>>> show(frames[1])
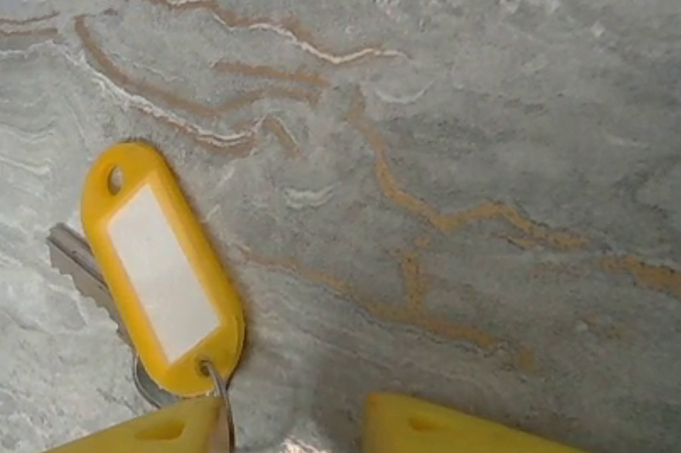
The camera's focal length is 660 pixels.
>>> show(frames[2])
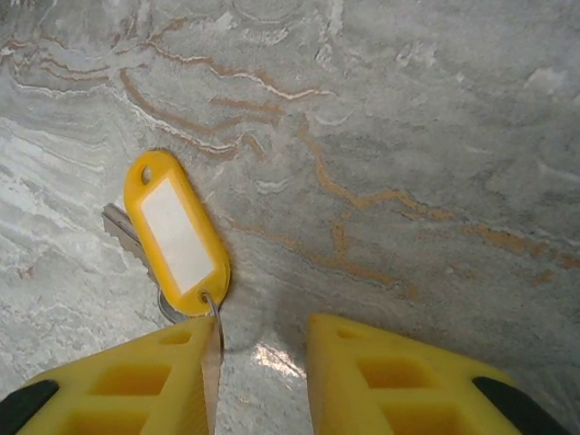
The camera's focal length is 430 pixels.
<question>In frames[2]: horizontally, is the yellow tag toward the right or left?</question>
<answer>Left.</answer>
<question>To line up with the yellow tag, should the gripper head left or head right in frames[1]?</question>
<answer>Left.</answer>
